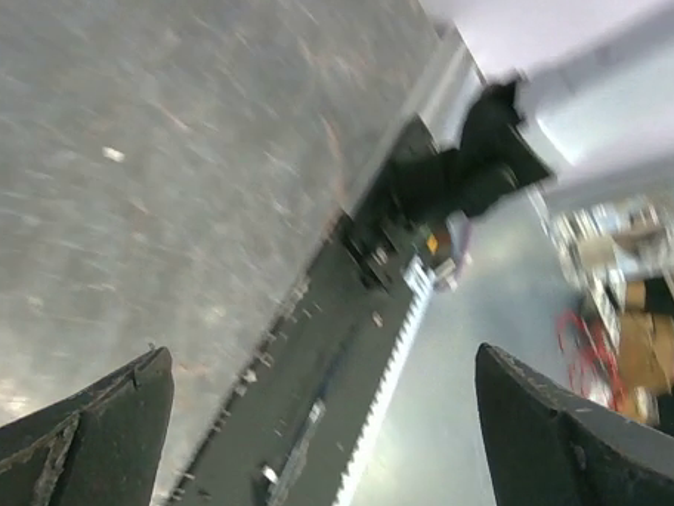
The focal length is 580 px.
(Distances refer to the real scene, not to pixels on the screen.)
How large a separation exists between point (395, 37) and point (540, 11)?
197mm

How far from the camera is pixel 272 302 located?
40.3 cm

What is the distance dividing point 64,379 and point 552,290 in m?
0.67

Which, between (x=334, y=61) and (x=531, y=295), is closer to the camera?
(x=334, y=61)

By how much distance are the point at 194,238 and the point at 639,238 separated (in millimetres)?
641

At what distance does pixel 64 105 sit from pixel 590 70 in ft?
1.08

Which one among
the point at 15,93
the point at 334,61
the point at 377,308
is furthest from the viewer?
the point at 334,61

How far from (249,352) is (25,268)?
5.76 inches

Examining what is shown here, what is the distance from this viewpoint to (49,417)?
9.4 cm

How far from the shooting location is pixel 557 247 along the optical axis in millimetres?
842

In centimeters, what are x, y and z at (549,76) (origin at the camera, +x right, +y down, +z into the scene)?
(15.0, -12.5, 41.6)

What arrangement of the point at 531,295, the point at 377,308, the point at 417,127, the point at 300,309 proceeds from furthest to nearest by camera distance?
the point at 531,295 → the point at 417,127 → the point at 377,308 → the point at 300,309

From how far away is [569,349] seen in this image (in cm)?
79.0

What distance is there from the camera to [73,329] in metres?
0.29

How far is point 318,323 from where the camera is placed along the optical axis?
43.1 centimetres

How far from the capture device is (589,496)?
8.0cm

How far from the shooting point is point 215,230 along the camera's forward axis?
37.9 cm

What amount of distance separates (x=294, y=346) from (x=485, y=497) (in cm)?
28.4

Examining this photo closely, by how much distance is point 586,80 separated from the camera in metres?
0.39

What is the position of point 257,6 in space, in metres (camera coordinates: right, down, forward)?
(-0.062, -0.193, 0.463)

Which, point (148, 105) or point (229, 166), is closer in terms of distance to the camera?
point (148, 105)

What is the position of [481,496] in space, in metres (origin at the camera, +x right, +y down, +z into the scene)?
(0.139, 0.235, 0.548)

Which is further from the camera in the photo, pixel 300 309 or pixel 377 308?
pixel 377 308
